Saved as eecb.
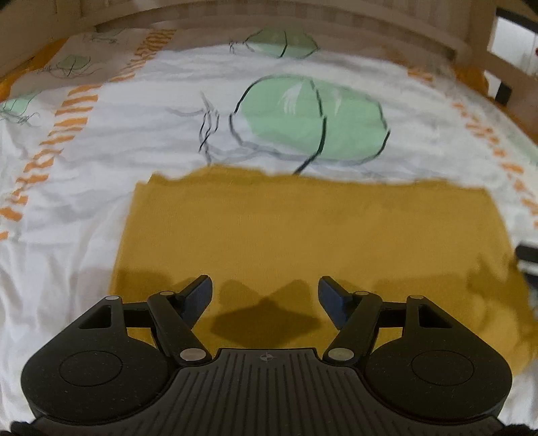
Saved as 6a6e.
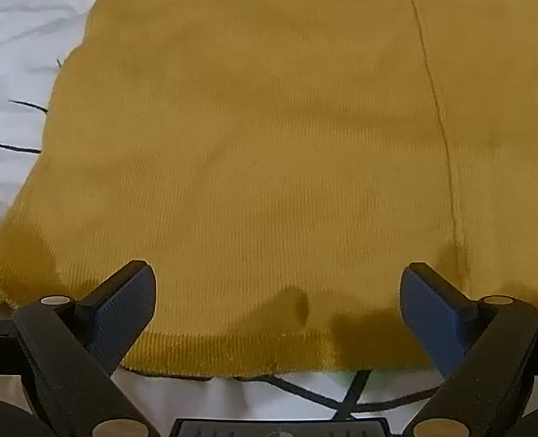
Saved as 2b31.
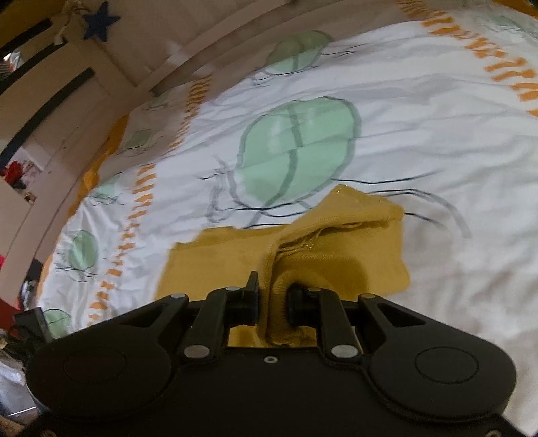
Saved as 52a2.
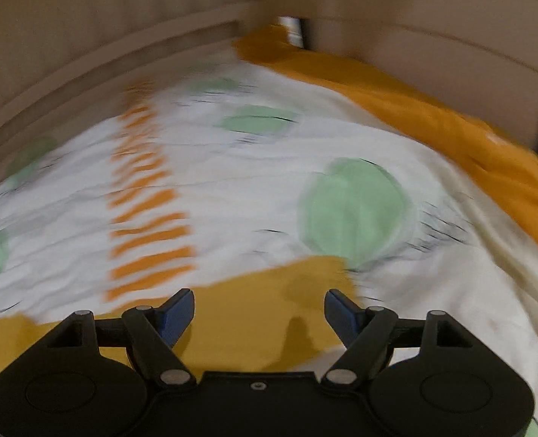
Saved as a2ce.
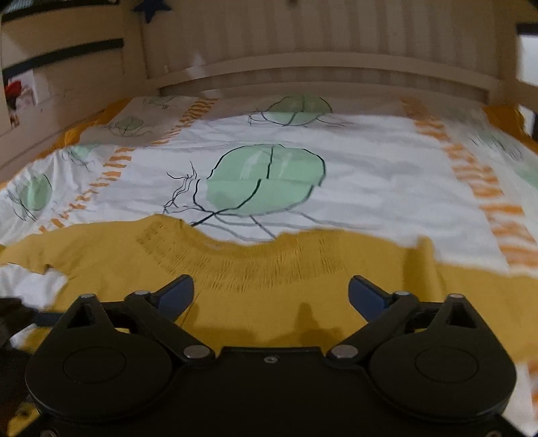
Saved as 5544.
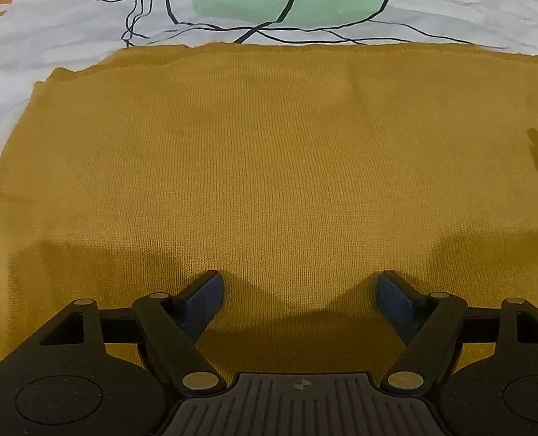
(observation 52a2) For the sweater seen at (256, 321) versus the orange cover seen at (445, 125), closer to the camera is the sweater.
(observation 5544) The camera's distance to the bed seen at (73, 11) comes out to 309 millimetres.
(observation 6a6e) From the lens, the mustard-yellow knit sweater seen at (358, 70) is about 274 millimetres away.
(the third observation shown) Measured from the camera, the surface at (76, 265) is 560 millimetres away.
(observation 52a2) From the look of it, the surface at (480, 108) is 331 millimetres from the camera.
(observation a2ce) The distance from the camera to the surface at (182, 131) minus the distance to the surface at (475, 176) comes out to 454 millimetres.
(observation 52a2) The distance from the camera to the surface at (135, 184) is 373 millimetres.
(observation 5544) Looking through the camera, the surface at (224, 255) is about 149 millimetres away.
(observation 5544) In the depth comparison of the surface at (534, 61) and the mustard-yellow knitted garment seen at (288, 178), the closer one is the mustard-yellow knitted garment seen at (288, 178).
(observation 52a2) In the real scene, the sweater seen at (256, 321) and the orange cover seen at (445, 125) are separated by 306 millimetres, point to point.
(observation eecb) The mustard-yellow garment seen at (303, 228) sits 209 millimetres from the camera.
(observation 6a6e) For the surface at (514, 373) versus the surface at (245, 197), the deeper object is the surface at (245, 197).
